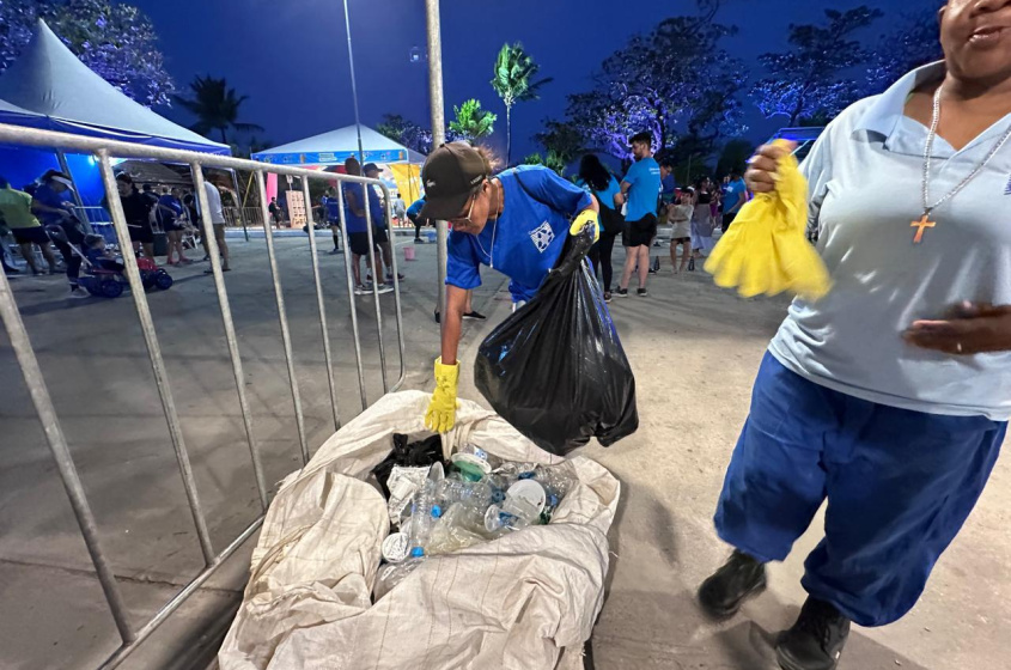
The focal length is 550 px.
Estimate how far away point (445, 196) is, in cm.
151.0
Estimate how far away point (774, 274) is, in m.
1.10
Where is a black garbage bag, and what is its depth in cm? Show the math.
Pixel: (560, 366)
Edge pixels: (546, 280), (574, 448)
Apparent span = √((574 − 546)² + (448 − 280)²) = 170 px
Actual span ≈ 48.3 cm
Depth = focal length × actual span / apparent span = 550 × 48.3 / 170 = 156.3 cm
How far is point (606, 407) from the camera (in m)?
1.53
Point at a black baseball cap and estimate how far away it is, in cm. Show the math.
Pixel: (451, 180)
Edge pixels: (430, 218), (469, 145)
Apparent span = √((469 − 430)² + (218 − 145)²) = 83 px
Actual span ≈ 22.9 cm
Depth = focal length × actual span / apparent span = 550 × 22.9 / 83 = 151.7 cm
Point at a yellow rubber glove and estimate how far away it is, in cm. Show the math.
Pixel: (772, 243)
Edge pixels: (756, 294), (795, 158)
Apparent span = √((795 − 756)² + (294 − 158)²) = 141 px
Actual span ≈ 28.6 cm
Depth = focal length × actual span / apparent span = 550 × 28.6 / 141 = 111.6 cm
